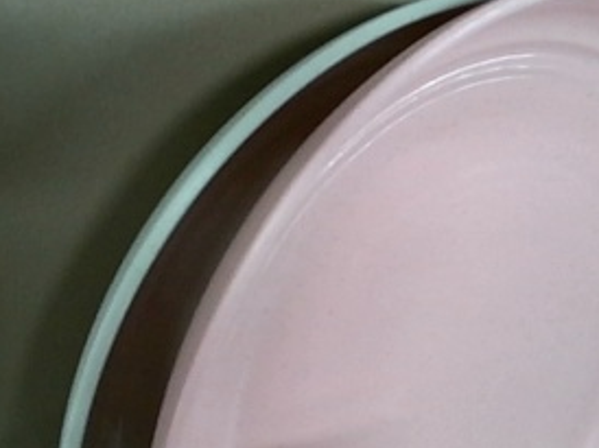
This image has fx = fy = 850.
Query: Out of the spot at pixel (x=193, y=156) and the spot at pixel (x=20, y=27), which is closer in? Answer in a sentence.
Result: Comparing the spot at pixel (x=193, y=156) with the spot at pixel (x=20, y=27), the nearer to the camera is the spot at pixel (x=20, y=27).
Query: Pick the nearer of the pink plate located at (x=530, y=346) and the beige plate located at (x=156, y=269). Answer in a sentence.
Result: The nearer to the camera, of the pink plate located at (x=530, y=346) and the beige plate located at (x=156, y=269), is the beige plate.
Query: What's the depth of the spot at pixel (x=586, y=311) in this frame? Answer in a sentence.
Result: Seen from the camera, the spot at pixel (x=586, y=311) lies at a depth of 21.0 cm.
Query: How much distance separates the camera from the spot at pixel (x=337, y=357)? Answer in a sentence.
Result: The z-distance from the camera to the spot at pixel (x=337, y=357) is 17.7 cm.
Query: For the log: distance between the pink plate located at (x=530, y=346) and the beige plate located at (x=156, y=269)? Answer in a sentence.
Result: The straight-line distance between the pink plate located at (x=530, y=346) and the beige plate located at (x=156, y=269) is 9.5 cm.
Query: How much distance lies between the spot at pixel (x=337, y=357) and the spot at pixel (x=31, y=431), point to point? Answer in a sentence.
Result: The segment joining the spot at pixel (x=337, y=357) and the spot at pixel (x=31, y=431) has a length of 6.4 cm.
